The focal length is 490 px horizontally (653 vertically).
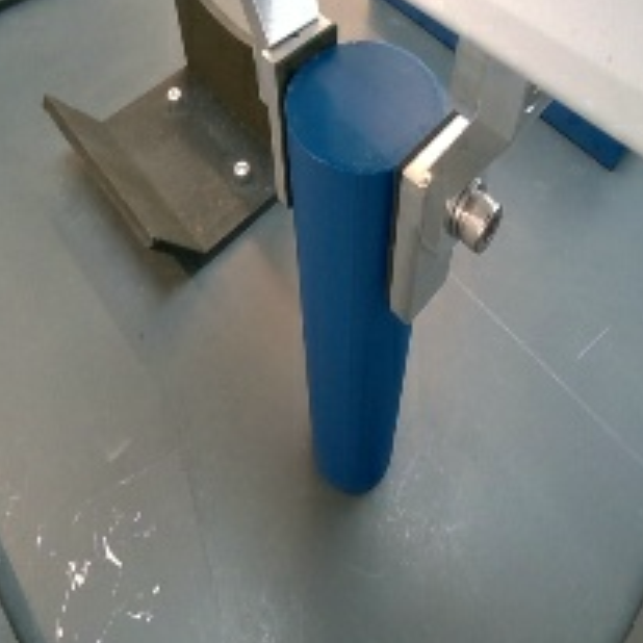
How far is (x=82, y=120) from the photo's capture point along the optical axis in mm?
309

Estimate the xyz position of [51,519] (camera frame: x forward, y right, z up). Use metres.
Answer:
(0.229, -0.126, -0.070)

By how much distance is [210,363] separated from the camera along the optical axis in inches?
10.35

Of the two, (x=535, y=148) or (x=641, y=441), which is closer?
(x=641, y=441)

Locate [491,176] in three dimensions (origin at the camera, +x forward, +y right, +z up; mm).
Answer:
(322, 114, 73)

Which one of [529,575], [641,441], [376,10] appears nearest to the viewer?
[529,575]

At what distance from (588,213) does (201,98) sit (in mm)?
267

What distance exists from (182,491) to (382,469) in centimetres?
9.6

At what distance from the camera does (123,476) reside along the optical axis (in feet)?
0.779

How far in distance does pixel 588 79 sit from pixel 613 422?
0.734ft

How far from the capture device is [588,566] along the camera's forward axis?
0.218 metres

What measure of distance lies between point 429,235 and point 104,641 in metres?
0.190

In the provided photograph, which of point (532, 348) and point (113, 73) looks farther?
point (113, 73)

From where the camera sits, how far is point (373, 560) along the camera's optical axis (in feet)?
0.723

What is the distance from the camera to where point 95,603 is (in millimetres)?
213

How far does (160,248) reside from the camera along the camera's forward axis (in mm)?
258

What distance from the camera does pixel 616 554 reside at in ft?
0.723

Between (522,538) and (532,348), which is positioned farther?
(532,348)

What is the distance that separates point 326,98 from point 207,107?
0.240 m

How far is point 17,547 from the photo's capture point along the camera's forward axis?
0.223 meters

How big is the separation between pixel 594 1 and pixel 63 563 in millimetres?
246

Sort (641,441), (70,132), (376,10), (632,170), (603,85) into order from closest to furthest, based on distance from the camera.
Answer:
(603,85) → (641,441) → (70,132) → (632,170) → (376,10)

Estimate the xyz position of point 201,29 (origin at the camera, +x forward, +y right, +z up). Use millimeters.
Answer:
(319, -78, 143)
